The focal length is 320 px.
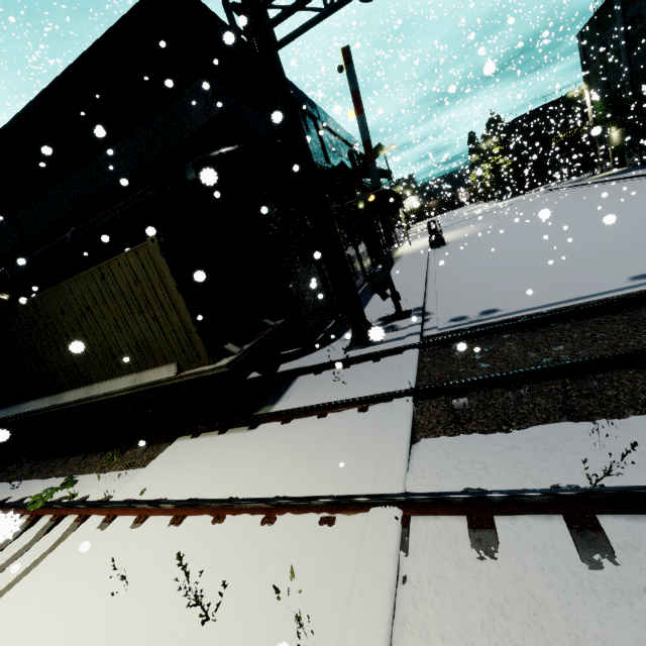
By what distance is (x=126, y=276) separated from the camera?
6492mm

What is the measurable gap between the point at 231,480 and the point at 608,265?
433 inches

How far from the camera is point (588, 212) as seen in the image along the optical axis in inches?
707

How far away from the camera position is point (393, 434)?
4.66 meters

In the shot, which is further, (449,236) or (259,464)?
(449,236)

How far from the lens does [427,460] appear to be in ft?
13.5

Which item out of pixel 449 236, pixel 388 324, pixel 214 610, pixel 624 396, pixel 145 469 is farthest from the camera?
pixel 449 236

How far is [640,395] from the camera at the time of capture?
13.3ft

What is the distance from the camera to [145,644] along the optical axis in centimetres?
303

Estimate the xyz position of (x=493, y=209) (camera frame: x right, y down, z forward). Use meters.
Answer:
(24.68, -16.48, 46.88)

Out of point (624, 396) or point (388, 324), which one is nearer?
point (624, 396)

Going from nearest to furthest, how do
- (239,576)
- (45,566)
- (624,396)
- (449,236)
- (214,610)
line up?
(214,610)
(239,576)
(624,396)
(45,566)
(449,236)

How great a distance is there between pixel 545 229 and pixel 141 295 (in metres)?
19.8

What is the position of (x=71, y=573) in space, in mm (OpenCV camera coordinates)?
(-3362, 3349, 4312)

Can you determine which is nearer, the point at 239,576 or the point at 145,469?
the point at 239,576

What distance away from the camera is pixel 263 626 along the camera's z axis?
2816 millimetres

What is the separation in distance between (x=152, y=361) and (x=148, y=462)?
2177 mm

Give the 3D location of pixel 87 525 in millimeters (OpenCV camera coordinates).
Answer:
(-3851, 3307, 5277)

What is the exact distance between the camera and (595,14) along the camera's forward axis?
31.6m

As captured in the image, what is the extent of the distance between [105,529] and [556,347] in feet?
26.2

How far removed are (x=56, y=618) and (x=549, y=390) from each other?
6.80 meters

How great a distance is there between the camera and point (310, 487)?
14.1 feet

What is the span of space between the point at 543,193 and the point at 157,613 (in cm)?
5403
